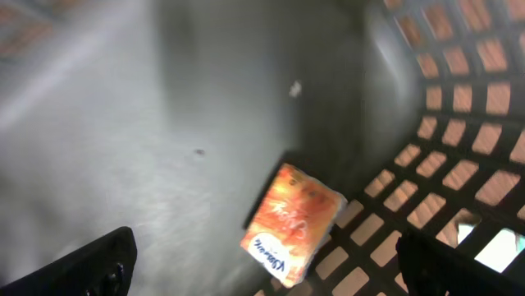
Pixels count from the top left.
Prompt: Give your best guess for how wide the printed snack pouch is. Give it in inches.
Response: about 2.0 inches

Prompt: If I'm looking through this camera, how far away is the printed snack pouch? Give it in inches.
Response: about 7.5 inches

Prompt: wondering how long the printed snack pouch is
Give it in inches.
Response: about 2.9 inches

